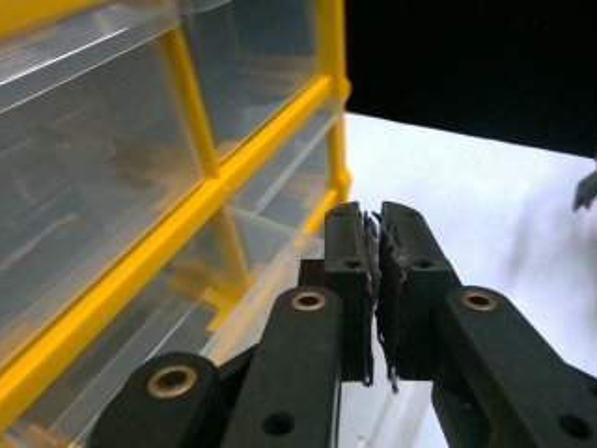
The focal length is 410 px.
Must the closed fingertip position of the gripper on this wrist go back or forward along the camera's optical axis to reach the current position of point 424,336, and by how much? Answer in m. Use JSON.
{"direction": "back", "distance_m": 0.032}

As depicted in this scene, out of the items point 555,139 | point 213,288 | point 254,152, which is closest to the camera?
point 254,152

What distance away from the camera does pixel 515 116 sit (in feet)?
2.211

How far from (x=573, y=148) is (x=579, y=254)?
35.2 cm

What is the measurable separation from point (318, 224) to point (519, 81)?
0.538m

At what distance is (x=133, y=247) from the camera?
0.544ft

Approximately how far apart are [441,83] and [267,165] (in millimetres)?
584

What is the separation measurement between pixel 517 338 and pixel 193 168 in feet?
0.502

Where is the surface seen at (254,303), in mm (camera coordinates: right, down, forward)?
(-19, 34, 177)

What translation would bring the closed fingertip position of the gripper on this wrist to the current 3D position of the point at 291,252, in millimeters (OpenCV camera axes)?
(-22, 6, 77)

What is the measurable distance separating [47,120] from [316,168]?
0.190 m

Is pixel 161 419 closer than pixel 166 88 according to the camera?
Yes

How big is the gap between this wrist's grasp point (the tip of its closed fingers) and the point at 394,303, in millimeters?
31

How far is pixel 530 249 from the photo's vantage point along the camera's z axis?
0.418 m

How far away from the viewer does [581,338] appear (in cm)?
33.9

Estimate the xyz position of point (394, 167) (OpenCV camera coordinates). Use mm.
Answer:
(132, -78, 545)

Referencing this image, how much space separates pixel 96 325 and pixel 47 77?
0.086 m

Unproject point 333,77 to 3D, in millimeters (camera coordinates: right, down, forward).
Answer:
(23, -98, 269)

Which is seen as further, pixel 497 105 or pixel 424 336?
pixel 497 105

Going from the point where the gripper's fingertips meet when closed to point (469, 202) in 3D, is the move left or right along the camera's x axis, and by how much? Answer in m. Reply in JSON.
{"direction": "right", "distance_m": 0.190}

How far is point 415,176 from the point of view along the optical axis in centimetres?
52.5

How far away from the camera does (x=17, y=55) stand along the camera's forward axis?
4.14 inches

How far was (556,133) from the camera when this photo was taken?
26.01 inches

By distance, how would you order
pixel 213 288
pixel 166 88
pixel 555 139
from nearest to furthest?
pixel 166 88 < pixel 213 288 < pixel 555 139

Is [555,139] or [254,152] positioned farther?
[555,139]

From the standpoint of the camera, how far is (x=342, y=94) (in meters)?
0.277

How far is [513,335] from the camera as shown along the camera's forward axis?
2.42 inches
